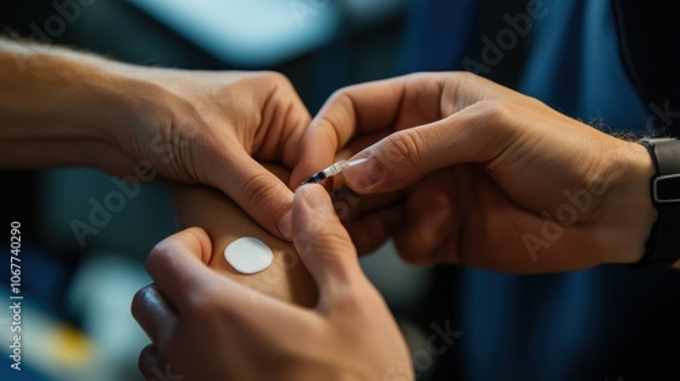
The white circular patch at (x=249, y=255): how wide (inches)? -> Maybe 0.8 inches.
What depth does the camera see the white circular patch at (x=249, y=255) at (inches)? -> About 15.9 inches.
